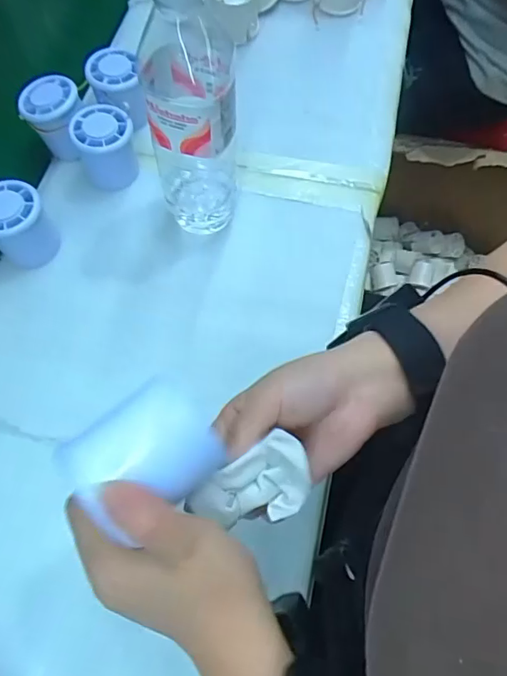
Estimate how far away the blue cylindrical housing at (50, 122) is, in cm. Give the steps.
Opposite edges: (57, 74), (58, 159)
Actual size ~ 8.2 cm
Apparent size = sqrt((58 - 57)**2 + (159 - 74)**2) = 85 px
Focal length ~ 500 px
Depth = focal length * actual size / apparent size = 500 * 8.2 / 85 = 48.2 cm
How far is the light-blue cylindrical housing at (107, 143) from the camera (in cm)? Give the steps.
Opposite edges: (105, 104), (105, 190)
Actual size ~ 8.2 cm
Apparent size = 190 - 104 = 86 px
Depth = focal length * actual size / apparent size = 500 * 8.2 / 86 = 47.7 cm
